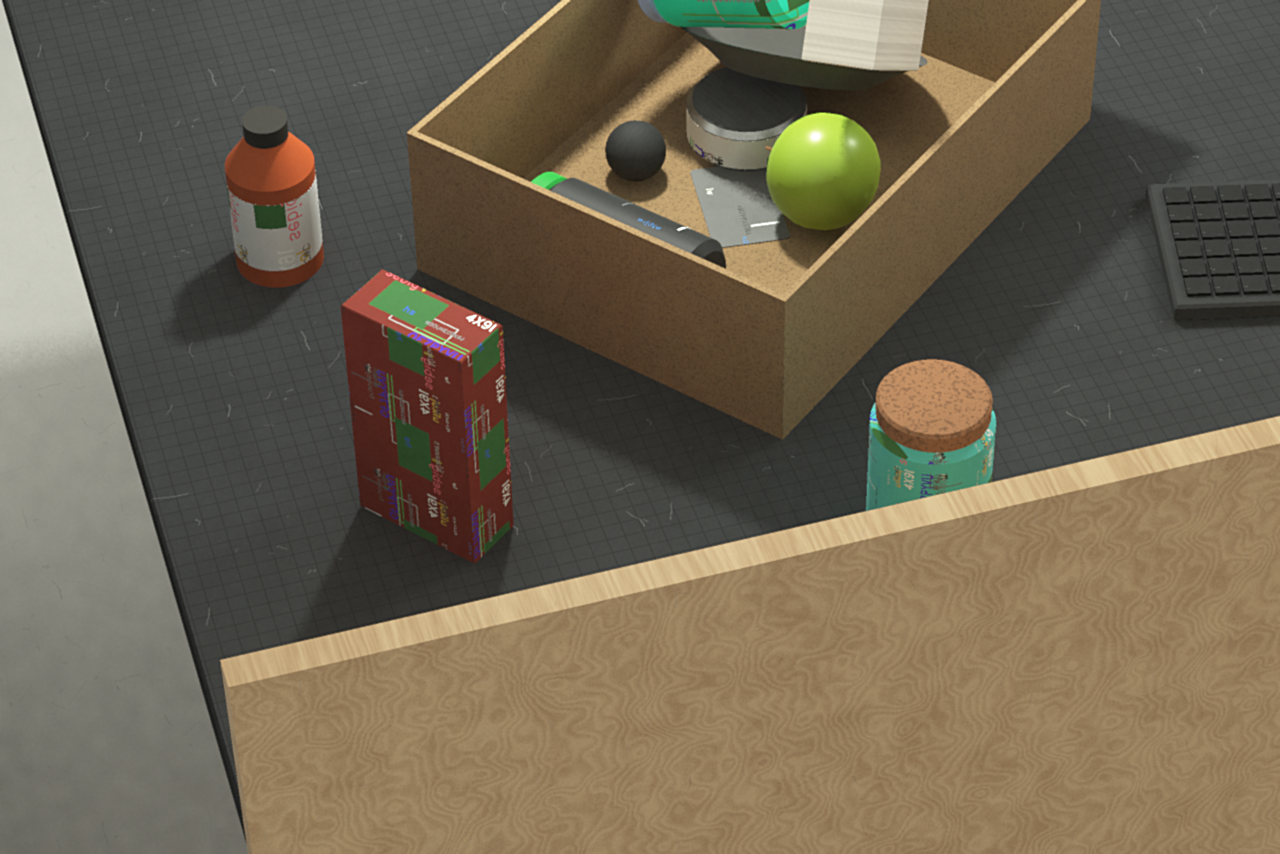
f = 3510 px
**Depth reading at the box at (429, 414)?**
7.0ft.

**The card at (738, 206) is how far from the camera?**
8.0ft.

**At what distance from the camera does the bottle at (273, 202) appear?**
7.7ft.

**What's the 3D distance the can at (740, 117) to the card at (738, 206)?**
0.2ft.

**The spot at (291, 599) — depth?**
7.2ft.

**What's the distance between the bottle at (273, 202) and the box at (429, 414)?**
0.9ft.

